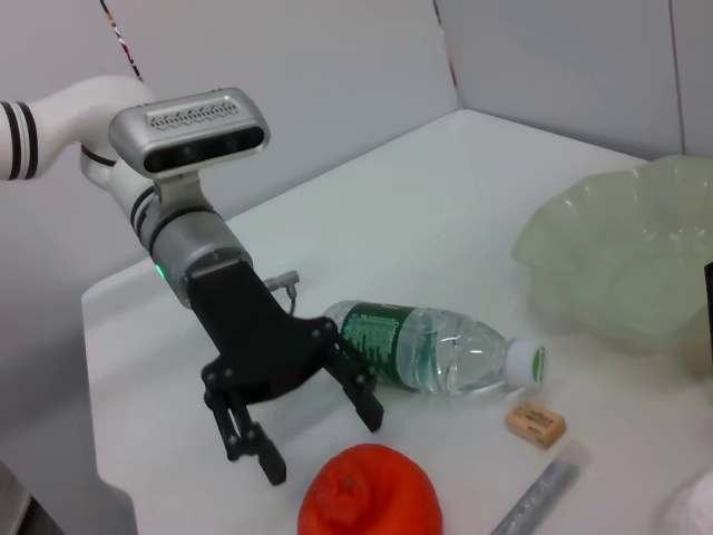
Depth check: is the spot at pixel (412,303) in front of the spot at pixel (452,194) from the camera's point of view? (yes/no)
yes
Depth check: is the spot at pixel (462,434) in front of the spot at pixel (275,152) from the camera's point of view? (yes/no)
yes
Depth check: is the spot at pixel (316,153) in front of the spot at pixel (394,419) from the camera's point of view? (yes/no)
no
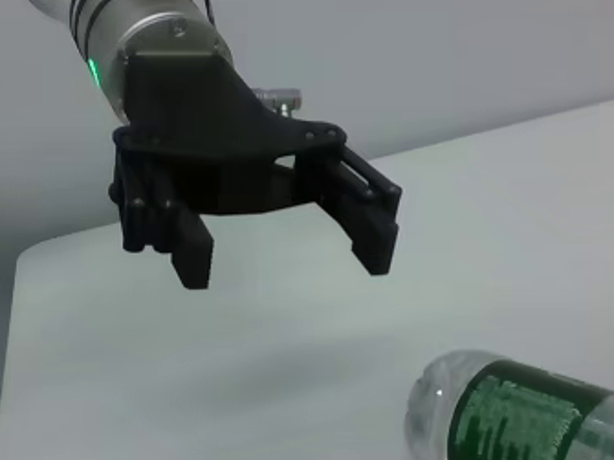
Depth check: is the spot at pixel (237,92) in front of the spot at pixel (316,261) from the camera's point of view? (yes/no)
yes
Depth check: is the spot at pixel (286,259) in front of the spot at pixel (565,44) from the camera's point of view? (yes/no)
yes
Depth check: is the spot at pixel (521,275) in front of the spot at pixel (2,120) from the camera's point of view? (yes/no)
yes
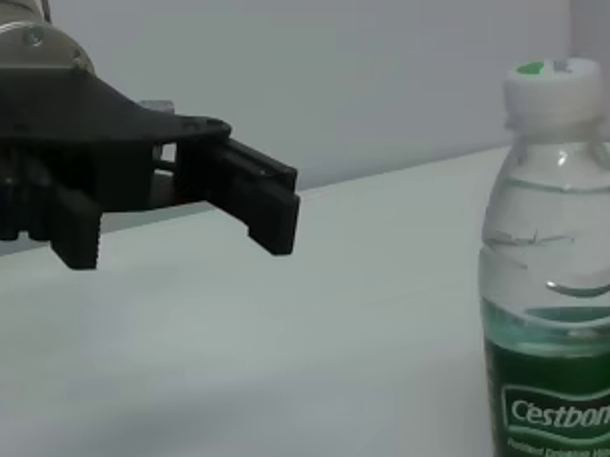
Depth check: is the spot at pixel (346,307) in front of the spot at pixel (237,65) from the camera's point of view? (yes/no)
yes
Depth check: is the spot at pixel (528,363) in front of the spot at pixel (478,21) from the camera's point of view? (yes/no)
yes
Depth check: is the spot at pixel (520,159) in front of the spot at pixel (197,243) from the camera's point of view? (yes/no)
yes
